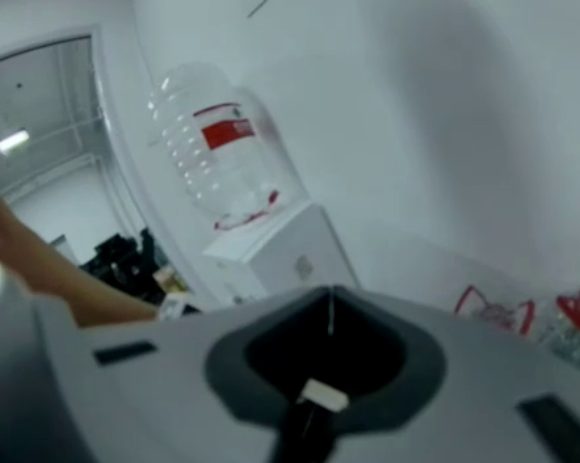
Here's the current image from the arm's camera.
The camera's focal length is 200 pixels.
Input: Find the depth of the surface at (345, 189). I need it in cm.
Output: 50.3 cm
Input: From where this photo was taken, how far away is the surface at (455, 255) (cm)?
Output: 40.8 cm
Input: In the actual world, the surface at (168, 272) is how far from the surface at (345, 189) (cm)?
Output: 238.2 cm
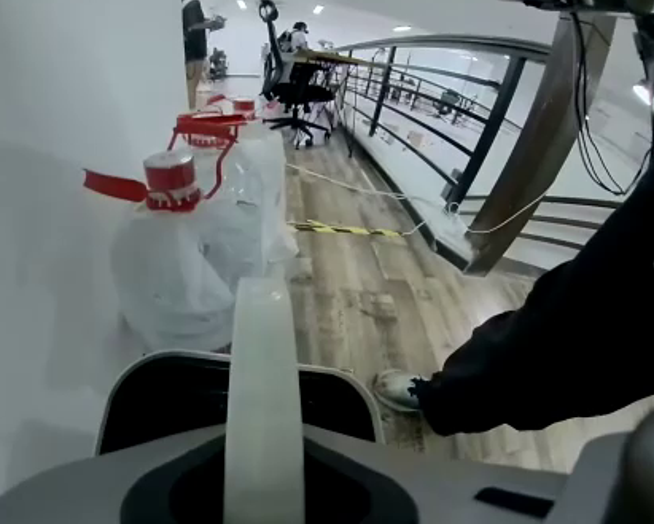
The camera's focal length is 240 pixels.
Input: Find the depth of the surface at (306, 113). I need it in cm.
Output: 208.8 cm
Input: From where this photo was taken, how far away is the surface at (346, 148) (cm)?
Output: 210.8 cm
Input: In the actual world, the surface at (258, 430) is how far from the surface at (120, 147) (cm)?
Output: 47.7 cm
